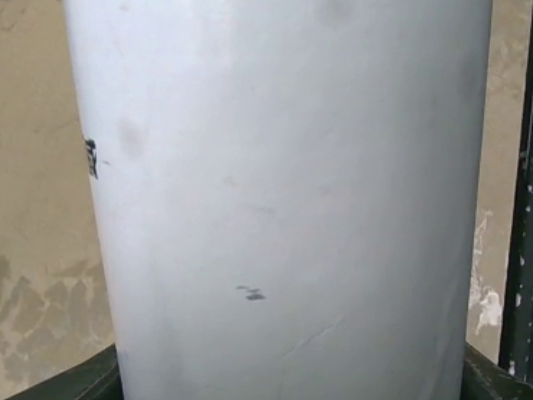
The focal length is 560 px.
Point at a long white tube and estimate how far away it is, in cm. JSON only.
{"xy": [281, 46], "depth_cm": 6.1}
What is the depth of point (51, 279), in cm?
37.0
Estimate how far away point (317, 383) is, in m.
0.075
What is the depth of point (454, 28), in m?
0.069
